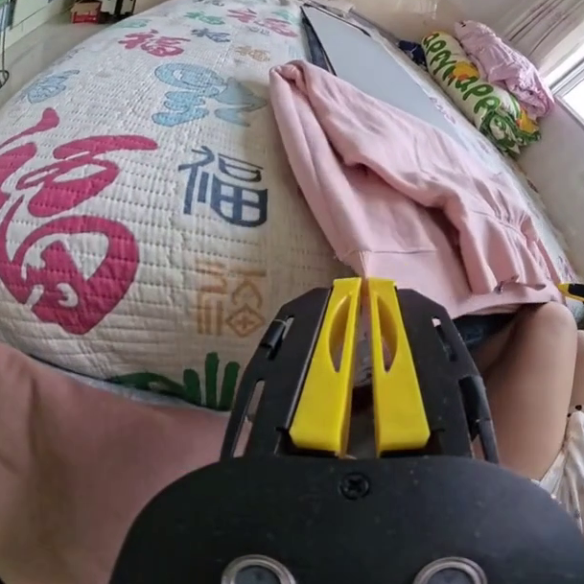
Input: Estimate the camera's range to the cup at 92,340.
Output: can't see any cup
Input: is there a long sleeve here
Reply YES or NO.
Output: YES
